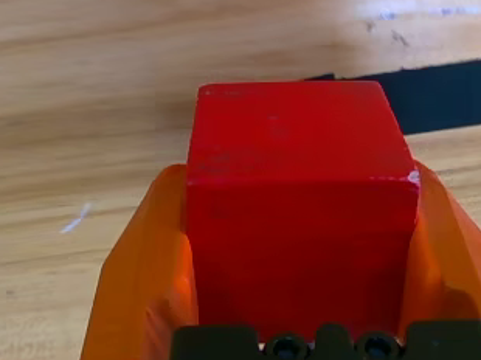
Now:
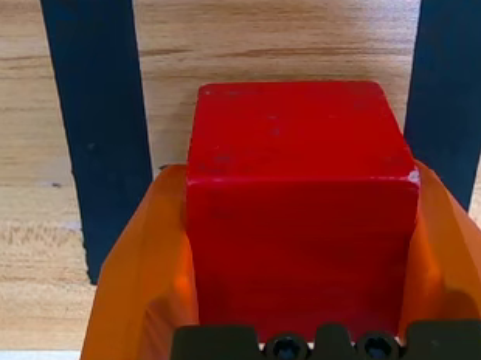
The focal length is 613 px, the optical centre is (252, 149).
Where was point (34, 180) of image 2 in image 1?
hidden
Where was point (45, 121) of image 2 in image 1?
hidden
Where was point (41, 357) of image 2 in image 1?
out of view
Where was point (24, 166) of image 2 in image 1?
hidden
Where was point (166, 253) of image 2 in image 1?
on the gripper
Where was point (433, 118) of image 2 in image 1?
out of view
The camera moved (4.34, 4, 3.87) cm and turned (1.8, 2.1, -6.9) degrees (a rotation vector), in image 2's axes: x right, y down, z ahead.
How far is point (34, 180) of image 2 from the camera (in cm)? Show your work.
In image 1: hidden, so can't triangulate
Depth ~ 15.5 cm
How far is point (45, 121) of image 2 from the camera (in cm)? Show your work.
In image 1: hidden, so can't triangulate
Depth ~ 14.6 cm
